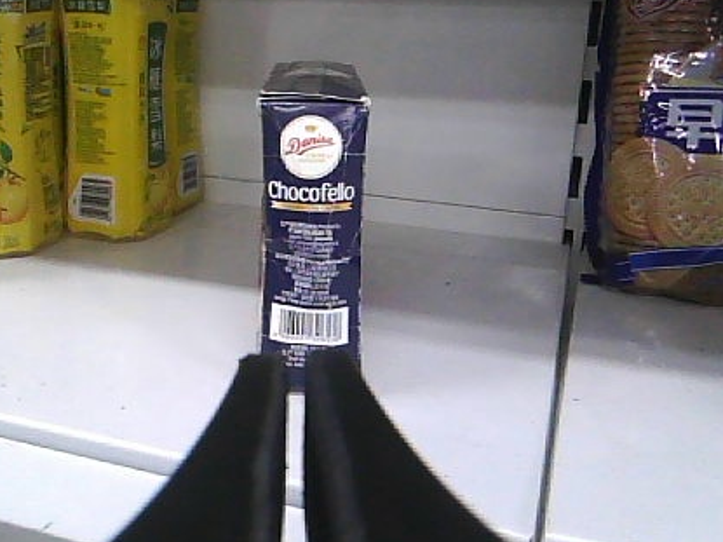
Judge whether the point at (448, 107) lies more than 120 cm away from the camera. True or false?
Answer: False.
farther from camera: the point at (93, 234) or the point at (443, 534)?
Answer: The point at (93, 234).
Can you measure the point at (267, 455) to the point at (431, 283)? Measure in cm.
Answer: 41.2 cm.
